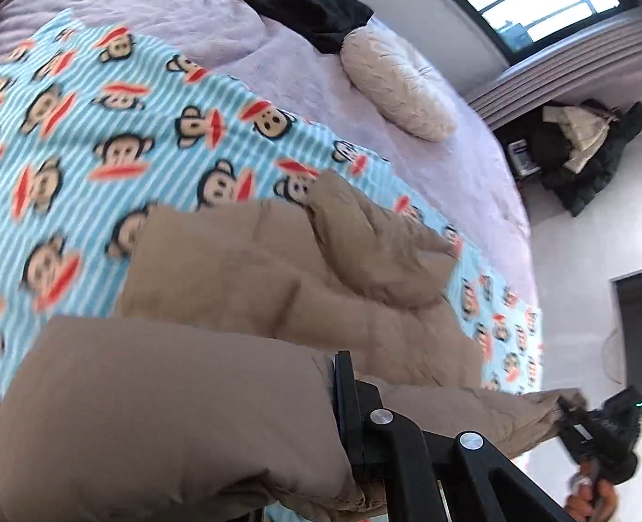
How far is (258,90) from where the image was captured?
16.15 inches

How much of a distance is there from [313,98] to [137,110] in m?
0.315

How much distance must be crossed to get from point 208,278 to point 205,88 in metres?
0.279

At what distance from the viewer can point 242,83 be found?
38.0cm

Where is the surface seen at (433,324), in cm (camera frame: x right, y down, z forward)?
(16.4, 9.0, 39.1)

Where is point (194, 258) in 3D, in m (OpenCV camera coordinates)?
(-0.114, -0.004, 0.243)

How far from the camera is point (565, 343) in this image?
1.075m

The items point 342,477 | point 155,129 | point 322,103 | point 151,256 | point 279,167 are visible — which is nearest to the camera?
point 342,477

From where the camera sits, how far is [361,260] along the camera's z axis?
0.340 m

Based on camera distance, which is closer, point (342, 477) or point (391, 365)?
point (342, 477)

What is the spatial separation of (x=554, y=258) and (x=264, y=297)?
182.4 centimetres

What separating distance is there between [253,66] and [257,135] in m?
0.187

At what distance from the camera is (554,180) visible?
4.063 ft

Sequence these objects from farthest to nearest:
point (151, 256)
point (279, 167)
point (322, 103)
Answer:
1. point (322, 103)
2. point (279, 167)
3. point (151, 256)

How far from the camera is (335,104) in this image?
50.4 cm

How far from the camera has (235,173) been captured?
0.338m

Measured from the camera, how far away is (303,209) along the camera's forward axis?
13.14 inches

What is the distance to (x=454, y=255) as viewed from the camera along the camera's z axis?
416 mm

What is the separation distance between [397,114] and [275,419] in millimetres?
646

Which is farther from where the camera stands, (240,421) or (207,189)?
(207,189)

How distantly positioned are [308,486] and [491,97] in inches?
74.43

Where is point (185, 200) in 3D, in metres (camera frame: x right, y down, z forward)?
(-0.152, -0.071, 0.295)

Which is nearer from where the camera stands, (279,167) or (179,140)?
(179,140)
